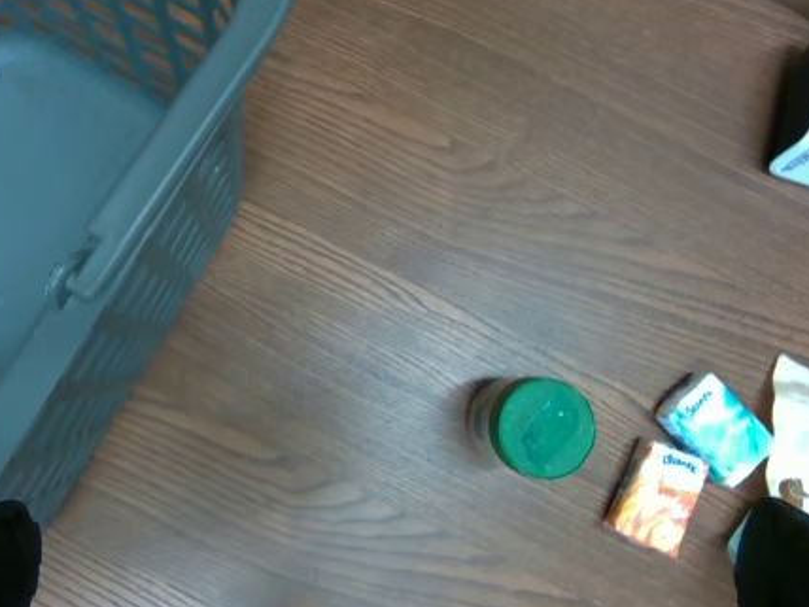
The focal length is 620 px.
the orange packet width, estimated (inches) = 2.1
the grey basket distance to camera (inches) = 18.4
